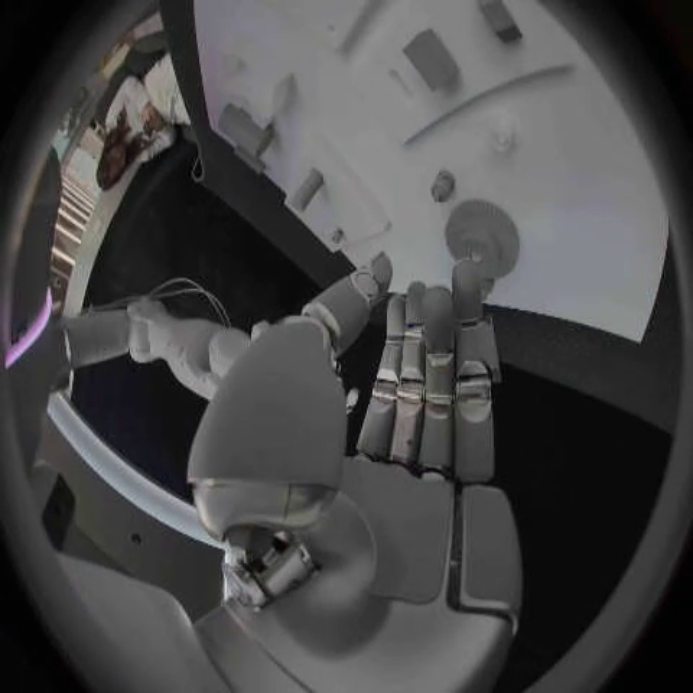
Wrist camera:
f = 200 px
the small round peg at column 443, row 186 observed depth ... 11.2 centimeters
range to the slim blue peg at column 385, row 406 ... not in the image
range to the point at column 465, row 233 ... 12.5 centimeters
